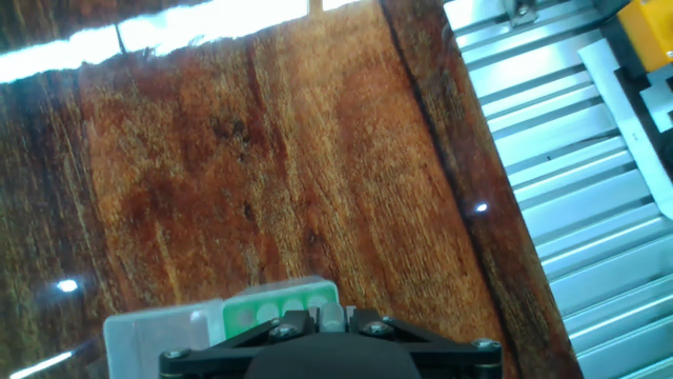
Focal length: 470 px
Say the depth of pixel column 276, row 118.
19.7 inches

How far is pixel column 439, row 134 to pixel column 202, row 153?
9.9 inches

What's the z-distance of pixel column 439, row 134 from the camera?
20.0 inches

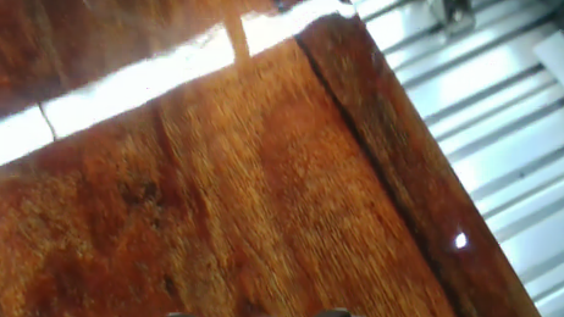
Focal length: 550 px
Say the depth of pixel column 514, row 210.
19.4 inches

How far is pixel column 197, row 277 to pixel column 458, row 182?
9.7 inches

What's the z-distance of pixel column 119, row 216 from the camera?
19.5 inches

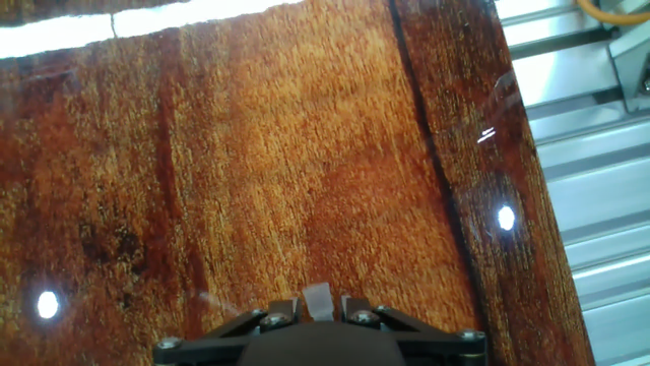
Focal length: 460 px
Say the depth of pixel column 436, row 77.
11.3 inches

How far is pixel column 542, row 349 to pixel column 436, row 77?
6.9 inches

What's the z-distance of pixel column 111, row 231 from the camera?
10.6 inches

